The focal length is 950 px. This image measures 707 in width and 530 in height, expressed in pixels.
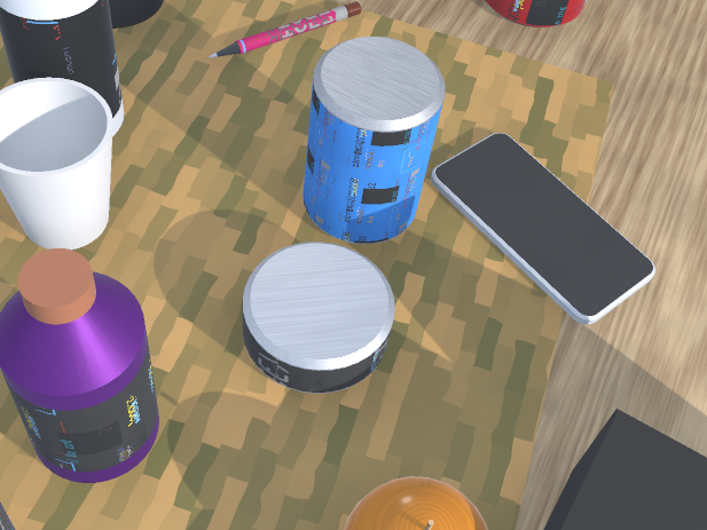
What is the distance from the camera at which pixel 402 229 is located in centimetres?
59.4

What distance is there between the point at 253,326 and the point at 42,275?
0.143 meters

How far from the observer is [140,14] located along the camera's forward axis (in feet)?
2.245

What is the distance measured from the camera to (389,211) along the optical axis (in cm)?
56.6

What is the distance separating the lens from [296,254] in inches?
21.29

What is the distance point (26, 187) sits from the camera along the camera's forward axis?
19.93 inches

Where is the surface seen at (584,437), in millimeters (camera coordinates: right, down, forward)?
(130, 97, 531)

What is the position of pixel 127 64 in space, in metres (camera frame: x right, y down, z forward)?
(-0.158, -0.141, 0.664)

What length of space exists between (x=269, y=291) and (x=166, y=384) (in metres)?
0.077

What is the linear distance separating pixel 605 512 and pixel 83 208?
12.73 inches

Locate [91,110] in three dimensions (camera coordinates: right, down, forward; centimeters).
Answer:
(-15.0, -8.9, 54.3)

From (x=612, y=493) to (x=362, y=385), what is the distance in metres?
0.159

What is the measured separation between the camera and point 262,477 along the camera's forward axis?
0.498 metres

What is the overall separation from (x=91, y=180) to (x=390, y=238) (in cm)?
18.4

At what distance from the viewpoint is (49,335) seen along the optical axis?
0.400m

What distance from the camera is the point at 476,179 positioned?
2.045ft

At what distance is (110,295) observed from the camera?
1.379ft

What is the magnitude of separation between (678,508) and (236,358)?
24.7 cm
